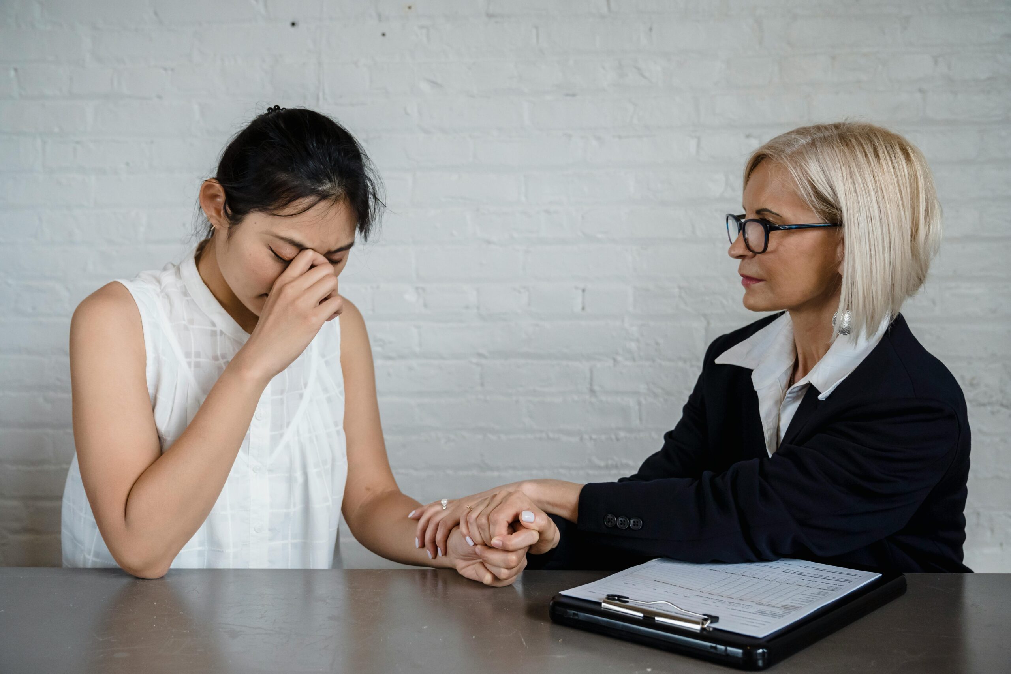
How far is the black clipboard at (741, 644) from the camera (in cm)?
82.5
